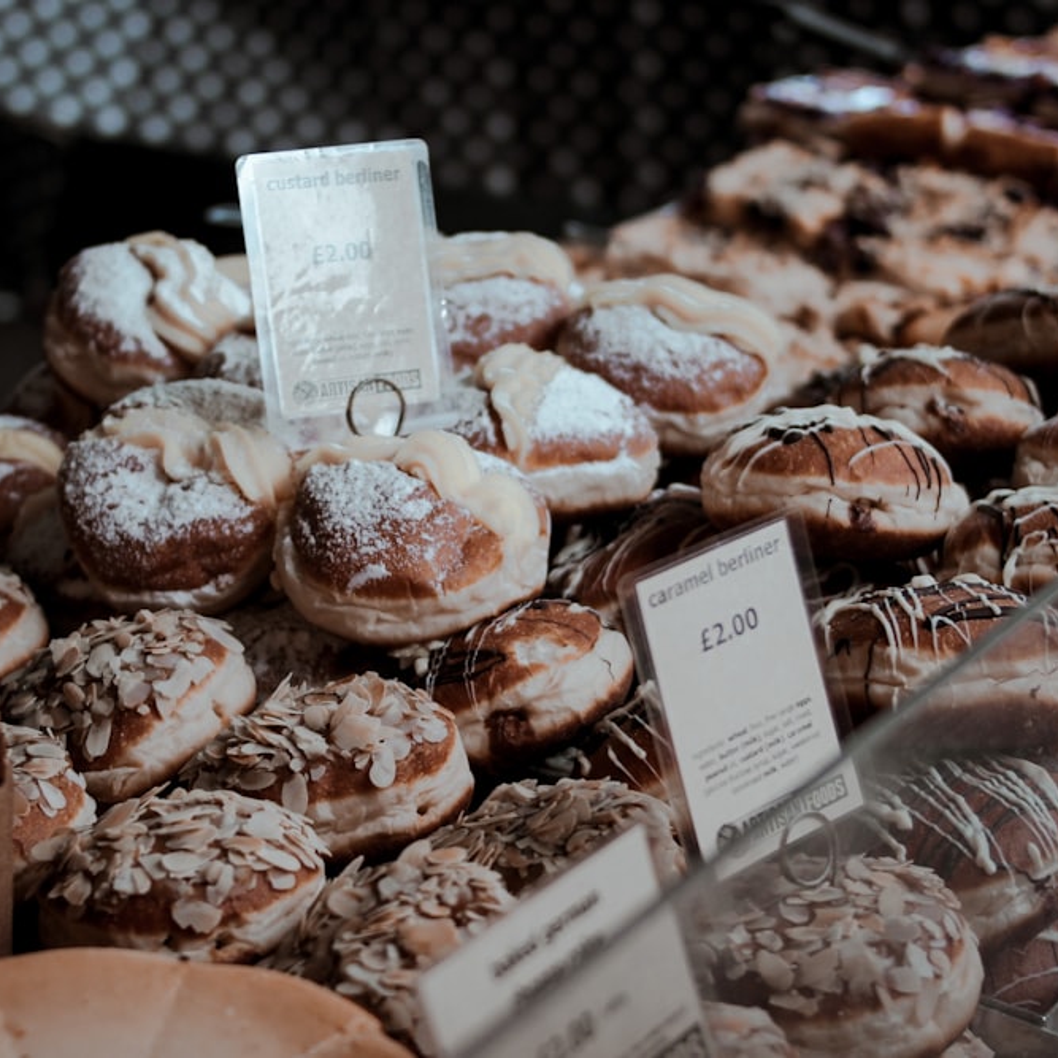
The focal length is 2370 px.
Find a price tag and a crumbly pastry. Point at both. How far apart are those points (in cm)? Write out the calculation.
Price tag: pixel (739, 684), depth ≈ 72.9 cm
Crumbly pastry: pixel (346, 762), depth ≈ 79.3 cm
Difference in the image plane ≈ 12.9 cm
Depth difference = 79.3 − 72.9 = 6.4 cm
Distance = √(difference in the image plane² + depth difference²) = √(12.9² + 6.4²) = 14.4 cm
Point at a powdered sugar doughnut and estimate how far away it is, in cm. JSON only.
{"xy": [410, 536], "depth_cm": 85.6}
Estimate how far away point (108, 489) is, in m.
0.90
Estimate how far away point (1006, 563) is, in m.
0.87
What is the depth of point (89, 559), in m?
0.90
